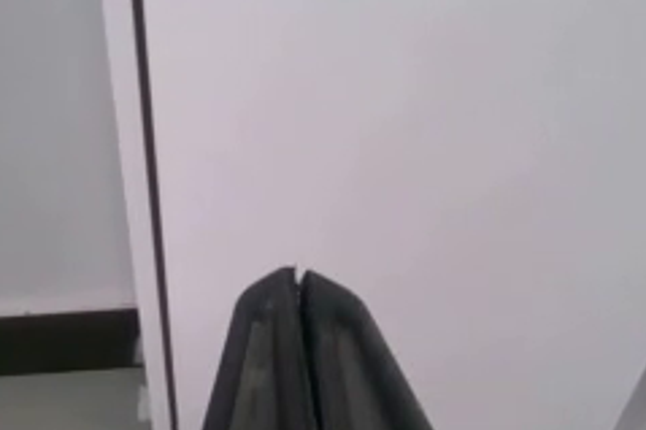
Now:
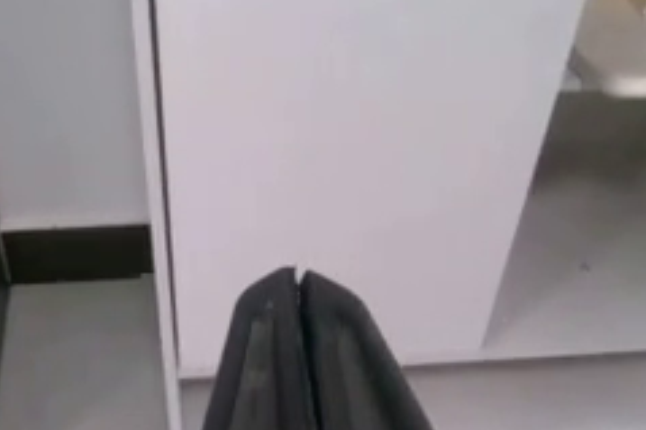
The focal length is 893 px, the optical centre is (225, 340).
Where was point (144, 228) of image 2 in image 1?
[134, 315]
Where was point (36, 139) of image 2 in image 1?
[3, 211]
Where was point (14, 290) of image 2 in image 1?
out of view
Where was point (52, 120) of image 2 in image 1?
[22, 189]
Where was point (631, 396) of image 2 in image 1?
out of view
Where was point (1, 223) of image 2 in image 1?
out of view
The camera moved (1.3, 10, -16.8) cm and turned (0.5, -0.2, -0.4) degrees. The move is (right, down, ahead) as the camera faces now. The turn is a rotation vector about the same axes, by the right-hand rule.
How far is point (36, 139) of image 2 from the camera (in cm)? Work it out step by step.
Match in image 1: (3, 211)
Lens distortion: small
With the camera's turn undone = (3, 211) rotated by (-0.5, 0.2, 0.4) degrees = (7, 218)
Parallax in y = 218 - 139 = 79 px
Pixels from centre = 218 - 340 = -122 px
Depth = (focal length * move down - pixels from centre * move ahead) / parallax = (893 * 10 - (-122) * (-16.8)) / 79 = (8930 - 2049.6) / 79 = 6880.4 / 79 = 87.1 cm
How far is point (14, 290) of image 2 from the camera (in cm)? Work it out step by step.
Match in image 1: out of view, so can't triangulate
Estimated depth ~ 96.9 cm
